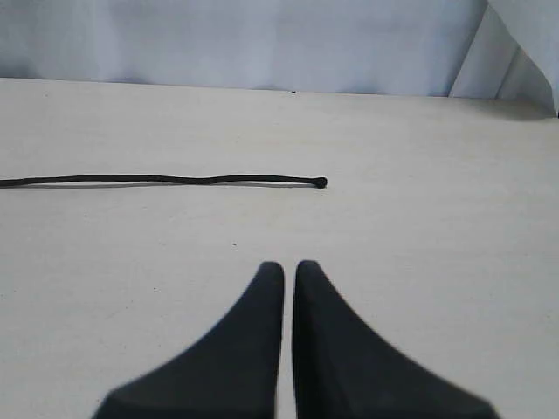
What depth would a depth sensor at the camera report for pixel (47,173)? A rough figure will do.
That's 46 cm.
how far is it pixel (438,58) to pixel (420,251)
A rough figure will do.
That's roughly 43 cm.
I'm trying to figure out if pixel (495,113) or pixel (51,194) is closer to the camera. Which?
Pixel (51,194) is closer to the camera.
